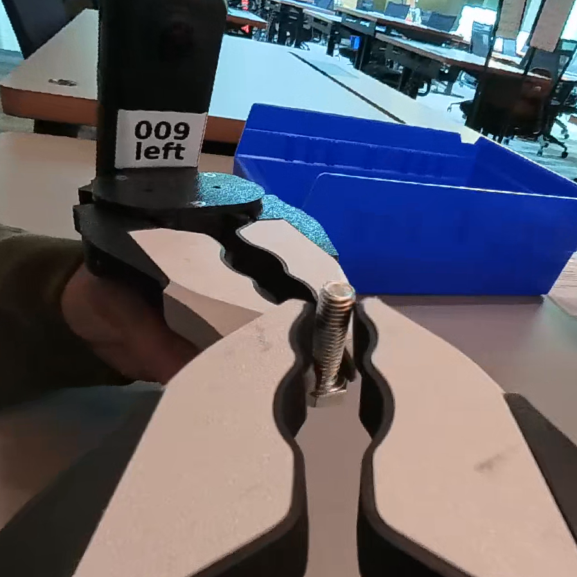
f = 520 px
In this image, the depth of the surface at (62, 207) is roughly 49.1 cm.
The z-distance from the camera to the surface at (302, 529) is 7.1 cm.
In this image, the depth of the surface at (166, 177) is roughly 24.4 cm.
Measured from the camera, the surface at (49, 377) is 26.1 cm away.
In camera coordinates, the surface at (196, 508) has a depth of 7.2 cm.
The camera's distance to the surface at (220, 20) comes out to 21.7 cm.
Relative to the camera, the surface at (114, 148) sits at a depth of 23.7 cm.
